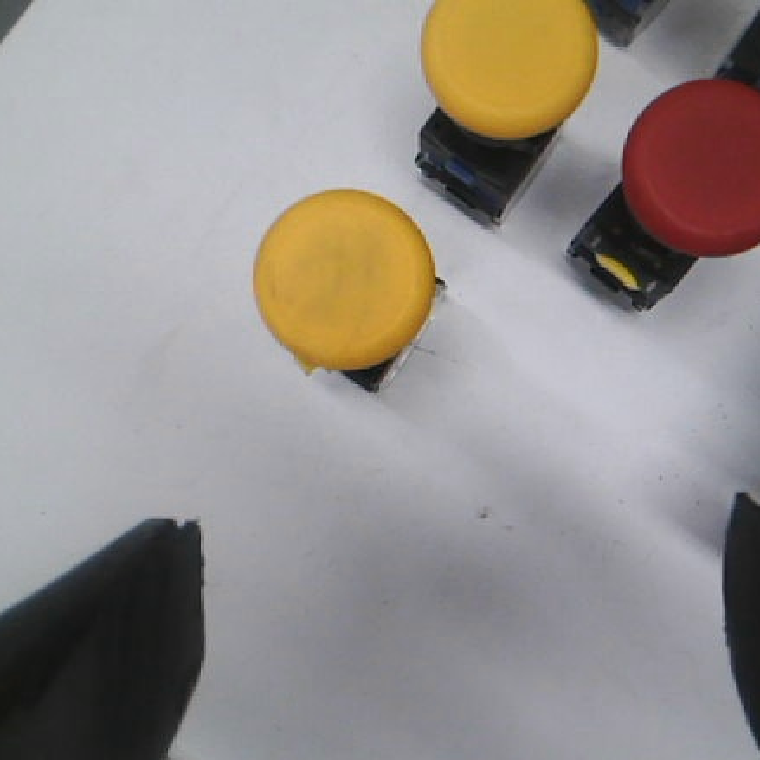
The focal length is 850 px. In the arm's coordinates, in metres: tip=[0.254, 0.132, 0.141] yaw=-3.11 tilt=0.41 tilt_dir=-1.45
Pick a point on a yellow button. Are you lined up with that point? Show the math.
Yellow button: pixel (508, 64)
Spot straight below the gripper: (467, 514)
Offset right in the picture ~ 0.005 m
Offset up in the picture ~ 0.105 m
Picture right, in the arm's axes = (cos(yaw), sin(yaw)) = (cos(-3.11), sin(-3.11)) = (-1.000, -0.032)
Picture up, in the arm's axes = (-sin(yaw), cos(yaw)) = (0.032, -1.000)
Move = offset right * picture right + offset up * picture up = 0.005 * (-1.000, -0.032) + 0.105 * (0.032, -1.000) = (-0.002, -0.105) m
Goal = tip + move = (0.254, 0.132) + (-0.002, -0.105) = (0.252, 0.027) m
Distance to move = sqrt((-0.002)**2 + (-0.105)**2) = 0.105 m
Lined up (within 0.02 m)? 0.105 >= 0.02, so no
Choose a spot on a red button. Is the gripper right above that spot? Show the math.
Red button: pixel (712, 160)
Spot straight below the gripper: (467, 514)
Offset right in the picture ~ 0.050 m
Offset up in the picture ~ 0.085 m
Picture right, in the arm's axes = (cos(yaw), sin(yaw)) = (cos(-3.11), sin(-3.11)) = (-1.000, -0.032)
Picture up, in the arm's axes = (-sin(yaw), cos(yaw)) = (0.032, -1.000)
Move = offset right * picture right + offset up * picture up = 0.050 * (-1.000, -0.032) + 0.085 * (0.032, -1.000) = (-0.047, -0.087) m
Goal = tip + move = (0.254, 0.132) + (-0.047, -0.087) = (0.207, 0.045) m
Distance to move = sqrt((-0.047)**2 + (-0.087)**2) = 0.099 m
Lined up (within 0.02 m)? 0.099 >= 0.02, so no
